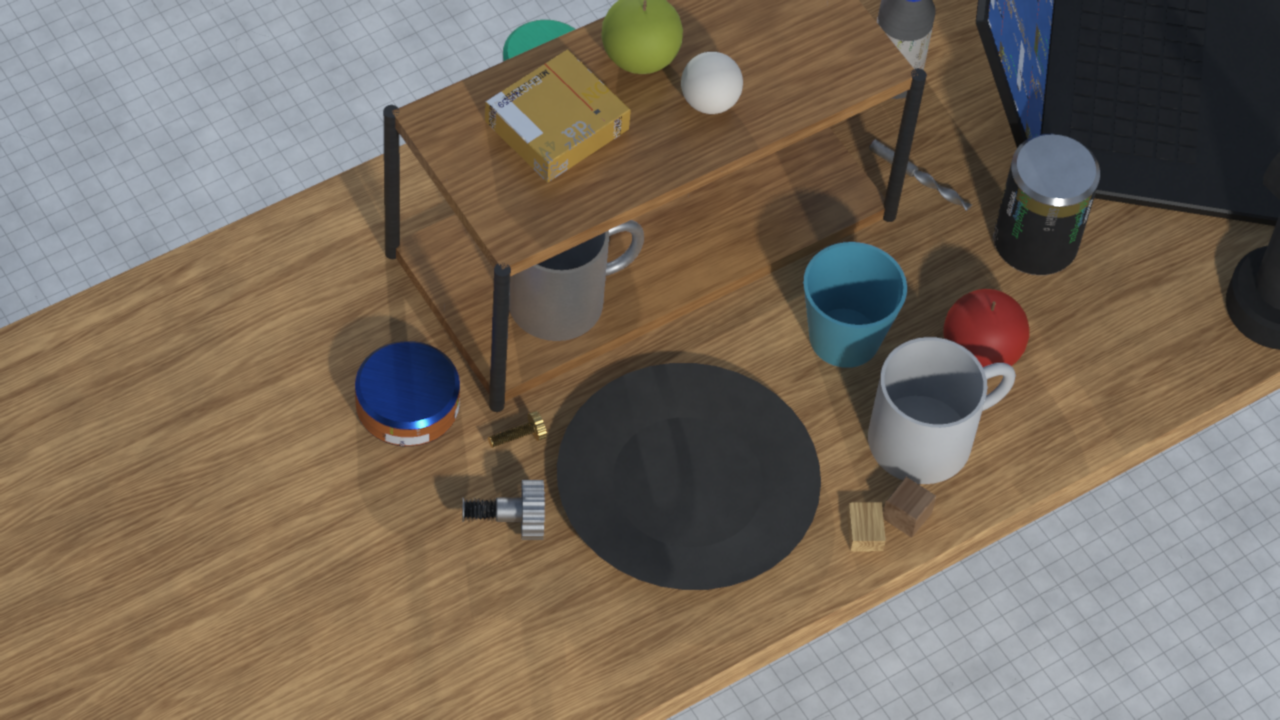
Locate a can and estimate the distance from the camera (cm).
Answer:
(1046,204), 269.5 cm

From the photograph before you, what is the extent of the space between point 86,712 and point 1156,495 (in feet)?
4.667

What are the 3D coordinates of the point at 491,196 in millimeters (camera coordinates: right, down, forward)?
(-116, -128, 2553)

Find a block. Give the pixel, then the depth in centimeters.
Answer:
[866,526], 262.1 centimeters

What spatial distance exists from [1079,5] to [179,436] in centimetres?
90.2

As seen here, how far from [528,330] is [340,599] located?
286mm

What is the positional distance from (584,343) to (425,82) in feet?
3.725

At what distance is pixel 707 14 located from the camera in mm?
2664

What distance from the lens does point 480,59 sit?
3.799 m

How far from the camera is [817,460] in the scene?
2653mm

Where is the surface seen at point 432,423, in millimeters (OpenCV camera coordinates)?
(-167, 51, 2632)

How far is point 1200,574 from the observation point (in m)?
3.481

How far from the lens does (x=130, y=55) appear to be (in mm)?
3772

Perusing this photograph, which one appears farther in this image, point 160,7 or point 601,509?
point 160,7

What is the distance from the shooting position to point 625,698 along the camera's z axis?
2.543m

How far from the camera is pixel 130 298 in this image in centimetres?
271.7

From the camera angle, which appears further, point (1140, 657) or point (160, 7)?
point (160, 7)

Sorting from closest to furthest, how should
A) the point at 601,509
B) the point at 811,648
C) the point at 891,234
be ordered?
the point at 601,509 < the point at 891,234 < the point at 811,648

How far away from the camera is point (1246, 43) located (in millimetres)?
2921
